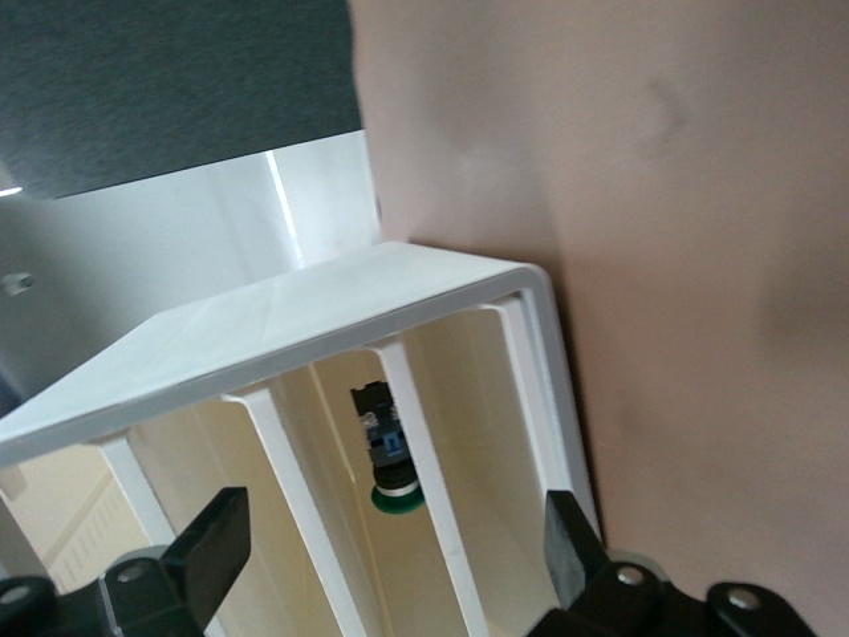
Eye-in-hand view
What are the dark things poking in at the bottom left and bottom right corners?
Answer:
They are the black fingers of the gripper.
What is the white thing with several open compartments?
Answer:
It is a white organizer bin split up by dividers.
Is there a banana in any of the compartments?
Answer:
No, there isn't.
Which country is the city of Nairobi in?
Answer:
Kenya
Left of the end effector or right of it, where's the button at [385, 458]?
Answer:
With respect to the fingers, the button at [385, 458] is located on the left.
How far across, left or right, is the white divider at [422, 463] from the jaws?
Answer:
The lateral offset of the white divider at [422, 463] from the gripper fingertips is 0.3 inches right.
How far forward of the tool tip is the button at [385, 458], along the tool axis?
Answer:
Counting only the direction the gripper points, the button at [385, 458] is ahead of the jaw tips by 5.3 inches.
